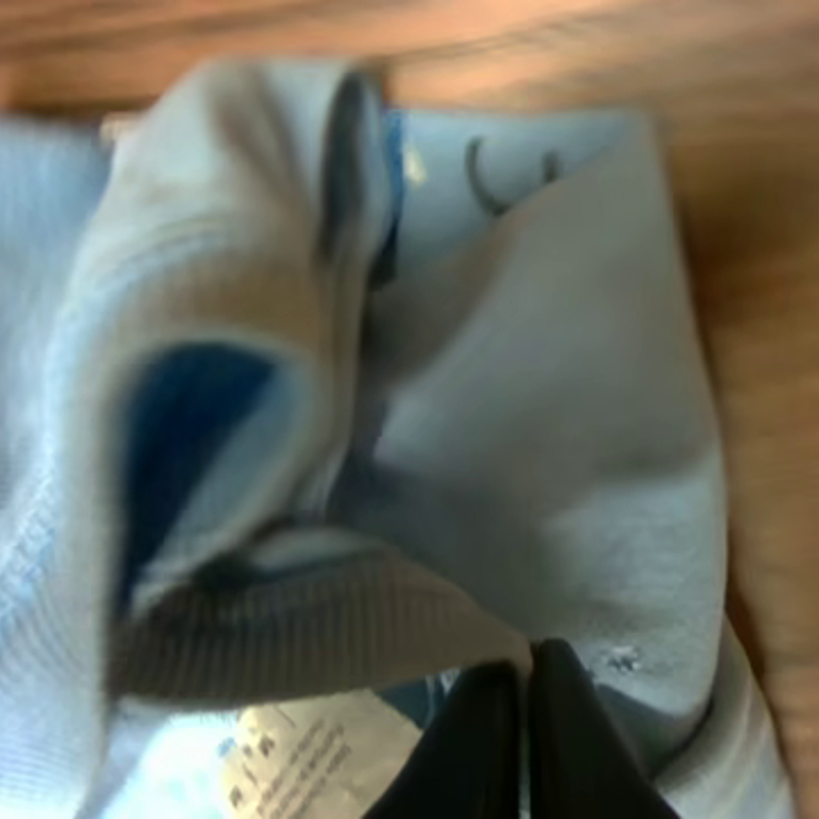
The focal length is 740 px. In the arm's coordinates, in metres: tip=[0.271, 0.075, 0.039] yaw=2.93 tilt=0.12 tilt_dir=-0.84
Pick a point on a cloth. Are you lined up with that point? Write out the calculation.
Cloth: at (258, 410)
Spot straight below the gripper: (542, 530)
Error right in the image ≈ -0.046 m
Error up in the image ≈ 0.024 m
Image right, in the arm's axes = (cos(yaw), sin(yaw)) = (cos(2.93), sin(2.93)) = (-0.978, 0.210)
Image up, in the arm's axes = (-sin(yaw), cos(yaw)) = (-0.210, -0.978)
Move = error right × image right + error up × image up = -0.046 × (-0.978, 0.210) + 0.024 × (-0.210, -0.978) = (0.040, -0.033) m
Goal = tip + move = (0.271, 0.075) + (0.040, -0.033) = (0.311, 0.042) m
Length of the move = √(0.040² + (-0.033)²) = 0.052 m
Lined up (within 0.02 m)? 0.052 ≥ 0.02, so no
